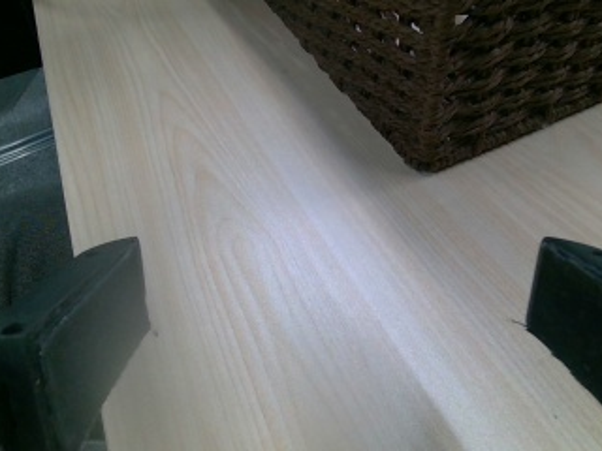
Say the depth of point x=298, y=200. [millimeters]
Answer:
201
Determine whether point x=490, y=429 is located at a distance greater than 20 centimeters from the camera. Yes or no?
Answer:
no
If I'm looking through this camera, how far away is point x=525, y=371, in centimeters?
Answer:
14.4
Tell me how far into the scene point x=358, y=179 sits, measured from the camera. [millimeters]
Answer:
206
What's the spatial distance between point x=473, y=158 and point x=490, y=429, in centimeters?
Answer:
12.8
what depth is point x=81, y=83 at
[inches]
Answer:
11.1
